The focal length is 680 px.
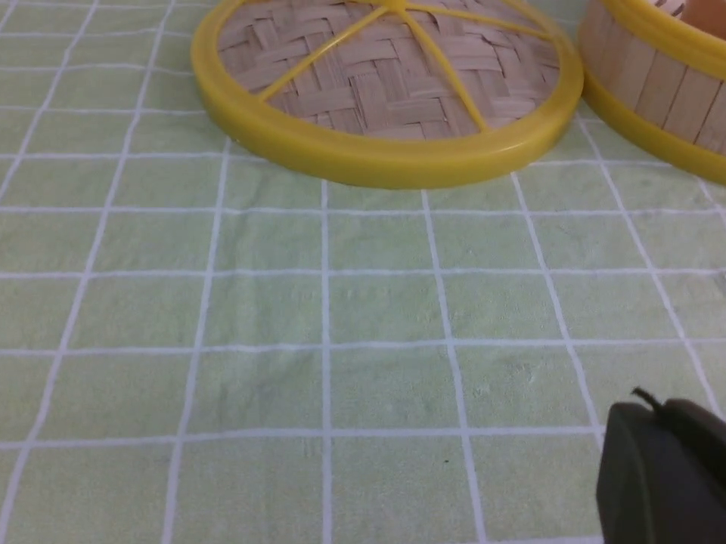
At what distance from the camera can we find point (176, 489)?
0.694 feet

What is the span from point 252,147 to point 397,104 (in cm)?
7.7

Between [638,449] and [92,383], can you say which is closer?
[638,449]

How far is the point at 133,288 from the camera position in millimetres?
271

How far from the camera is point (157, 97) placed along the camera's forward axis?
0.372 m

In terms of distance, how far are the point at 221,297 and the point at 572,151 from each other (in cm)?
20.4

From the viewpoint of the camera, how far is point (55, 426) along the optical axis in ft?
0.739

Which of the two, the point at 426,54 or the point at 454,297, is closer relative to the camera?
the point at 454,297

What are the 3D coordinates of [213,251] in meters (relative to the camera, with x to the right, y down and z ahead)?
(-0.062, -0.009, 0.288)

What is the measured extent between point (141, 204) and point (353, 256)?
0.322 feet

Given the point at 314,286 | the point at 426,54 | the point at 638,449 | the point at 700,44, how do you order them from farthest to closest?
the point at 426,54 > the point at 700,44 > the point at 314,286 > the point at 638,449

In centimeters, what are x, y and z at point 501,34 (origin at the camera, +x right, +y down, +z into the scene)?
(8.1, -13.9, 39.9)

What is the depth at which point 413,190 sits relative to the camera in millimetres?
328

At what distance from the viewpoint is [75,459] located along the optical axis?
8.54 inches

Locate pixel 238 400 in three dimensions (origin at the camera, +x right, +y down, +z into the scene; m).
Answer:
(-0.043, 0.044, 0.236)

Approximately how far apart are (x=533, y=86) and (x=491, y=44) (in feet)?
0.123

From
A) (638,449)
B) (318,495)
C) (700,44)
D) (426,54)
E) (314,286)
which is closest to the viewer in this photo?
(638,449)

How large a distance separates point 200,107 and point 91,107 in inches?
2.14

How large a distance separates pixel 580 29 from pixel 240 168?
238 mm

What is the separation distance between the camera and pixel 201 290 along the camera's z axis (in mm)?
272

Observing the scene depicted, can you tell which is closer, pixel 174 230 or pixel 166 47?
pixel 174 230

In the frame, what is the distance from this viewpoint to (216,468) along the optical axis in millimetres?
217

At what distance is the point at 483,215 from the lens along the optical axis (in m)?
0.317
